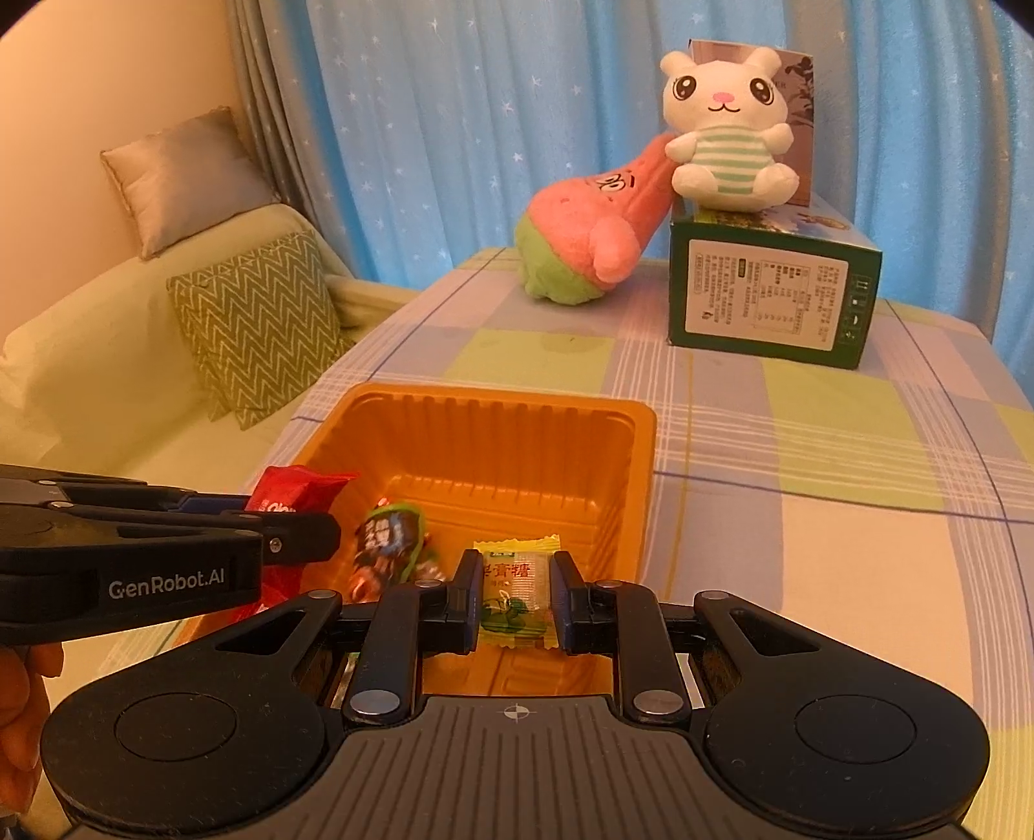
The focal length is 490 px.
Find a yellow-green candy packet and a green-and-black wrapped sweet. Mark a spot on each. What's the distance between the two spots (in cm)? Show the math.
Yellow-green candy packet: at (514, 592), depth ≈ 13.6 cm
Green-and-black wrapped sweet: at (387, 535), depth ≈ 28.5 cm
Offset in the image plane ≈ 7.8 cm
Depth offset = 28.5 - 13.6 = 14.9 cm
Straight-line distance = √(offset in the image plane² + depth offset²) = √(7.8² + 14.9²) = 16.8 cm
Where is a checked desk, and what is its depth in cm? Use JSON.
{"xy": [839, 466], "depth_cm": 31.0}
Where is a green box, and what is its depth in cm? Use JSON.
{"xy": [770, 296], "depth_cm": 38.4}
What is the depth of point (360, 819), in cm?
3.7
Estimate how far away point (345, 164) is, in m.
1.084
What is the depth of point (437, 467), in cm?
34.7
